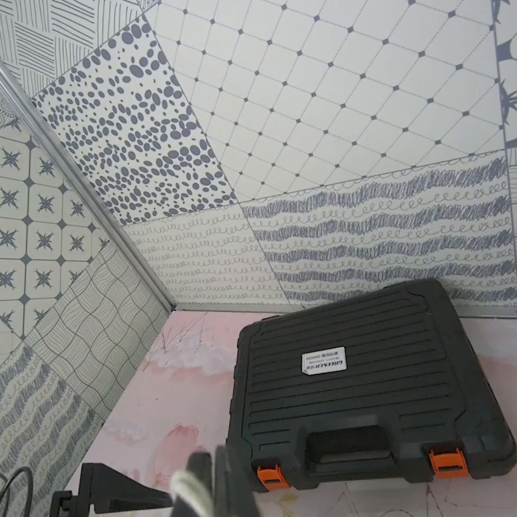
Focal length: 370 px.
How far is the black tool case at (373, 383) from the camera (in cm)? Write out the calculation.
Actual span ≈ 35.7 cm
Endpoints: (233, 392), (485, 376)
Span in the image = sqrt((485 - 233)^2 + (392 - 376)^2) = 253 px
Distance = focal length * actual span / span in the image = 370 * 35.7 / 253 = 52.2 cm
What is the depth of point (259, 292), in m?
0.893
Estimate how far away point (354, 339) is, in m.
0.599
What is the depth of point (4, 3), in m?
0.676
